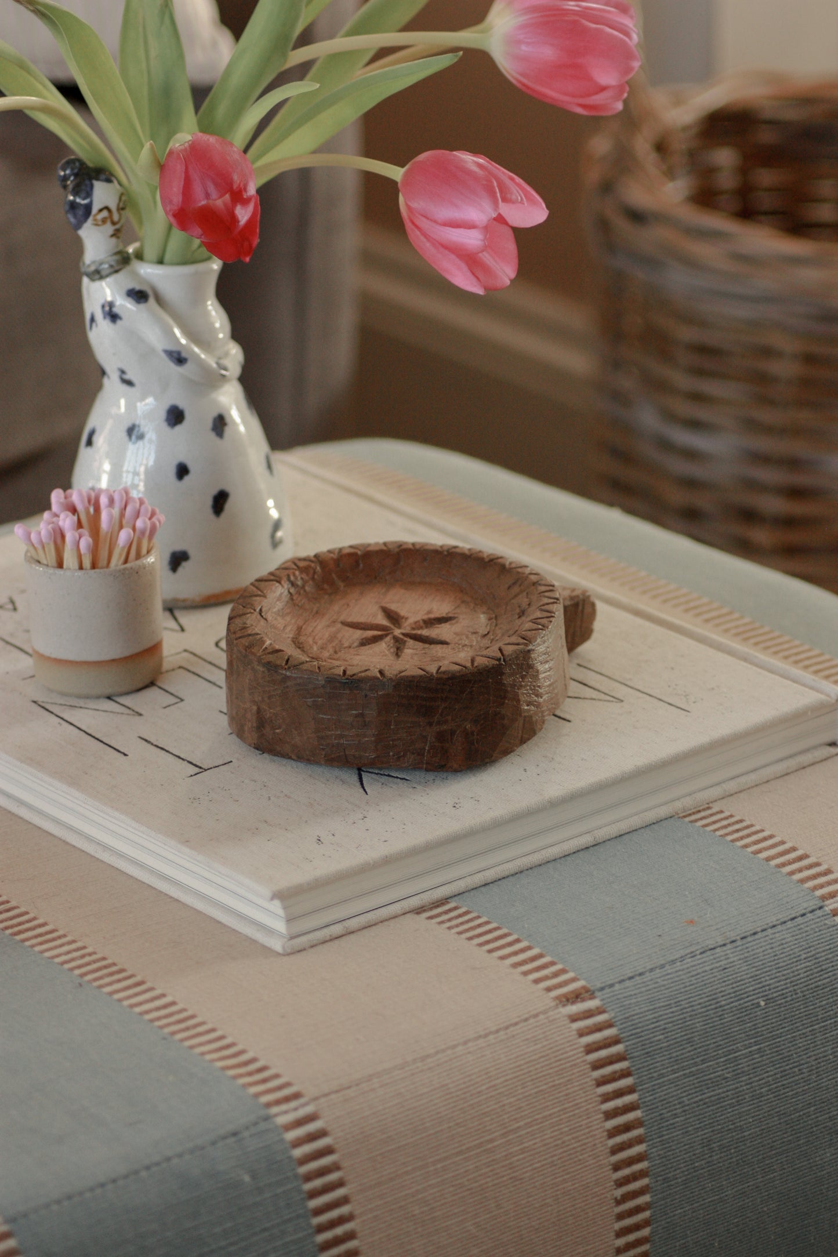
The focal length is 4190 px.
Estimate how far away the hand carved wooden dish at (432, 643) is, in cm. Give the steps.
Opposite edges: (226, 624), (589, 636)
Actual size ≈ 14.5 cm
Size in pixels = √((589 - 226)² + (636 - 624)²) = 363 px
Distance = focal length × actual size / size in pixels = 4190 × 14.5 / 363 = 167.4 cm
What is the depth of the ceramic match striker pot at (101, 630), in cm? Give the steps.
Opposite edges: (93, 569), (93, 696)
Actual size ≈ 5.2 cm
Size in pixels = 696 - 569 = 127 px
Distance = focal length × actual size / size in pixels = 4190 × 5.2 / 127 = 171.6 cm
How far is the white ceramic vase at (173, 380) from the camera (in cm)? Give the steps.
Opposite edges: (79, 157), (196, 606)
Actual size ≈ 20.0 cm
Size in pixels = √((196 - 79)² + (606 - 157)²) = 464 px
Distance = focal length × actual size / size in pixels = 4190 × 20.0 / 464 = 180.6 cm
